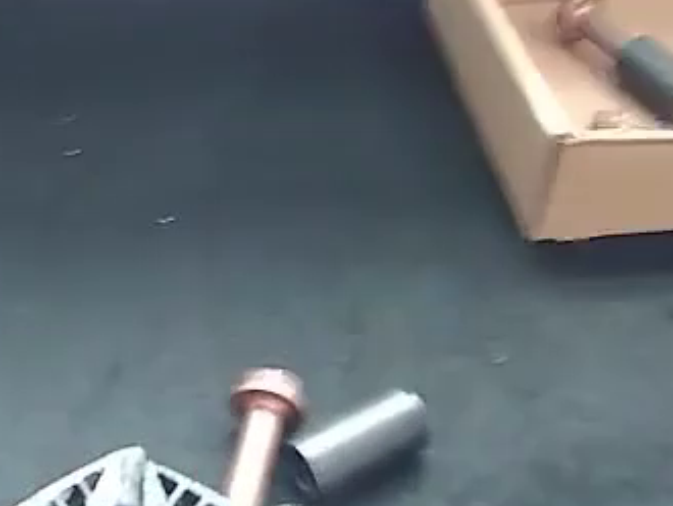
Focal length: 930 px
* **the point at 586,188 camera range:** 284 millimeters
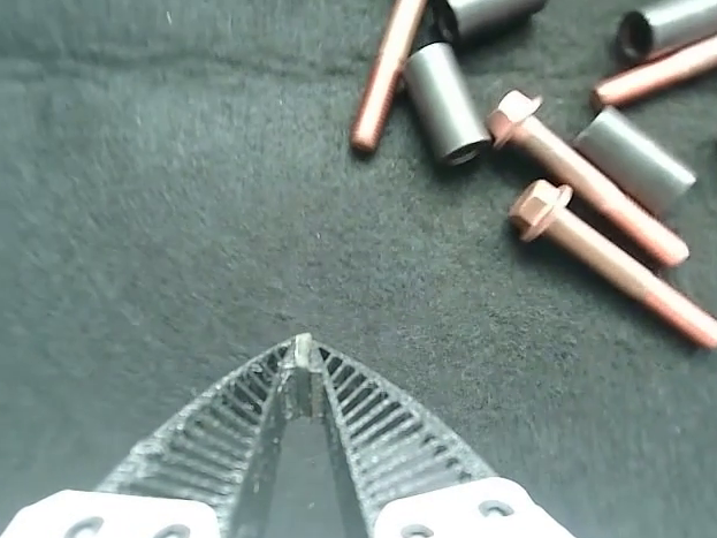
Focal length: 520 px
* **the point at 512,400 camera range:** 156 millimeters
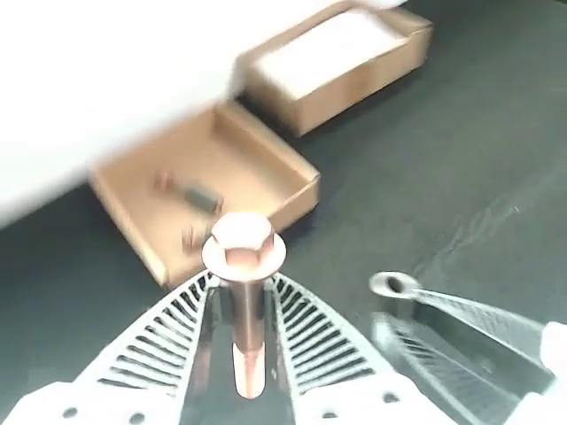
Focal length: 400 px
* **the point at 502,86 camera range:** 426 millimeters
